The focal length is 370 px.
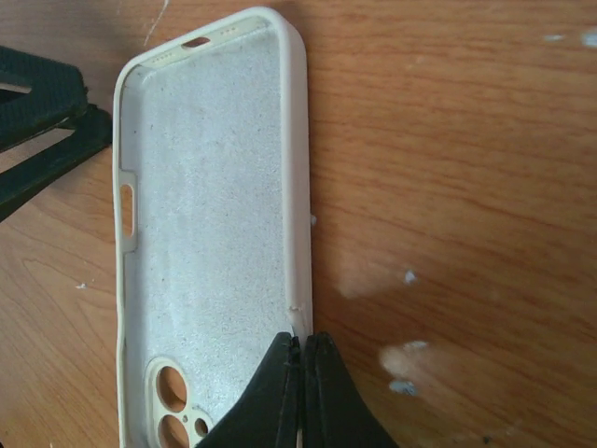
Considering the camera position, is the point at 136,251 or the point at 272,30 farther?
the point at 136,251

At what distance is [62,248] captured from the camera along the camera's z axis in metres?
0.18

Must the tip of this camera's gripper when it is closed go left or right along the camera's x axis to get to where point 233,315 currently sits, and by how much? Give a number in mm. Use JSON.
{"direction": "left", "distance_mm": 22}

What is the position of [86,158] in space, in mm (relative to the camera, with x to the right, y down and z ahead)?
(-92, -28, 157)

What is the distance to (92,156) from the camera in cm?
16.7

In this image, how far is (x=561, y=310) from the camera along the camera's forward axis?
71 millimetres

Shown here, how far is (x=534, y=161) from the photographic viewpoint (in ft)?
0.24

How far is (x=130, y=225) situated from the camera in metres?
0.15

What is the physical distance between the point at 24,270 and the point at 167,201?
13.7 centimetres

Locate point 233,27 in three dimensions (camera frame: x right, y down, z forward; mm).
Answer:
(-19, -59, 109)

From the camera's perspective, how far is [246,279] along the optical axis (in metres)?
0.11

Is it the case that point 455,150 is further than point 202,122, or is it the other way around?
point 202,122

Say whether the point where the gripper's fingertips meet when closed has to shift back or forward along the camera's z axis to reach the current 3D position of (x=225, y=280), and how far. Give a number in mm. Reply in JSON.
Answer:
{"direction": "forward", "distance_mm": 23}

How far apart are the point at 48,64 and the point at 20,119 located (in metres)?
0.02

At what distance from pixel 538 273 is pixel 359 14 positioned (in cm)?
7.5

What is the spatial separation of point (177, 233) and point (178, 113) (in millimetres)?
43

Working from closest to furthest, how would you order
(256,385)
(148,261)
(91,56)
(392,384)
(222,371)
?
(256,385) < (392,384) < (222,371) < (148,261) < (91,56)

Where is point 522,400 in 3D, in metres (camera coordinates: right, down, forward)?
(0.047, 0.037, 0.075)

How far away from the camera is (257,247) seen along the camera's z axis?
4.36 inches

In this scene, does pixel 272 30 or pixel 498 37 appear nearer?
pixel 498 37

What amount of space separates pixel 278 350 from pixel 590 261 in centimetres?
6.4

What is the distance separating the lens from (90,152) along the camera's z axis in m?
0.15

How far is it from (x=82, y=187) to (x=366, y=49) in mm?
146

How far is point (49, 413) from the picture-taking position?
0.633ft

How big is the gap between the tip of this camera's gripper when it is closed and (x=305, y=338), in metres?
0.003

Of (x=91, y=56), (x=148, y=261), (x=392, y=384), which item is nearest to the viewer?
(x=392, y=384)

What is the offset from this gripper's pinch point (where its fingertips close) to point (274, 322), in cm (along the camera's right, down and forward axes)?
(-0.8, -0.3, 1.2)
